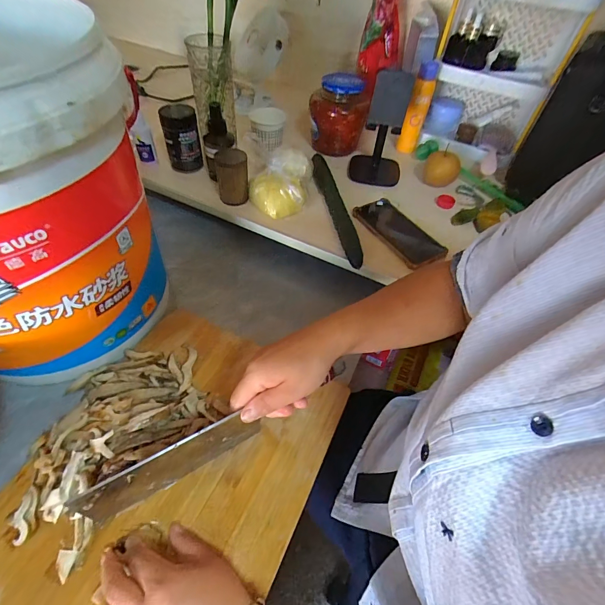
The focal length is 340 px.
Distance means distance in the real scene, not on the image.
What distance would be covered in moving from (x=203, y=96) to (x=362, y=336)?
557 mm

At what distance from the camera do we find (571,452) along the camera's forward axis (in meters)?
0.189

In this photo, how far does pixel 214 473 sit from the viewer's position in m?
0.378

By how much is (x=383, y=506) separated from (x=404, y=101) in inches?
26.44

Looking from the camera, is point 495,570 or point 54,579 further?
point 54,579

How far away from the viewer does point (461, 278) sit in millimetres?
355

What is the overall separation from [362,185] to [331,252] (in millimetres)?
211

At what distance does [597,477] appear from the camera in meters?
0.166

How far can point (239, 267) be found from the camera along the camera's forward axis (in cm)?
63.0

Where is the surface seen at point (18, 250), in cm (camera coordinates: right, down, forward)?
(-24.5, -4.5, 29.5)

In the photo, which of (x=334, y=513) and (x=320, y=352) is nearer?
(x=320, y=352)

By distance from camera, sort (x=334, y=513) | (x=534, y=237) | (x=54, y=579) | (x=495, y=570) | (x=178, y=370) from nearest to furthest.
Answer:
(x=495, y=570) → (x=534, y=237) → (x=54, y=579) → (x=334, y=513) → (x=178, y=370)

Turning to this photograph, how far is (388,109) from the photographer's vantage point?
64.0 cm

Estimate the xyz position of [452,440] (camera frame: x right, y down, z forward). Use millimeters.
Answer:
(96, 89, 220)

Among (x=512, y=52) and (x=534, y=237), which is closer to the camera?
(x=534, y=237)

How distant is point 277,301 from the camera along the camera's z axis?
596 mm

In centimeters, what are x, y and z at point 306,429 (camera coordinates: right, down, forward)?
(0.4, 15.5, 41.7)

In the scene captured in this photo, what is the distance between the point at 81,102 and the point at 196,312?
0.318 m

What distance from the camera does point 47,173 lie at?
0.278 metres

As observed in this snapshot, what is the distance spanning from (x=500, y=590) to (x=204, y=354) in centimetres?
38.5

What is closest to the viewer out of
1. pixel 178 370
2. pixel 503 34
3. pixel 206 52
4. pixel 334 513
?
pixel 334 513

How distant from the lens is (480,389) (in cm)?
21.9

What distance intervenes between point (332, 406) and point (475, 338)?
0.745 feet
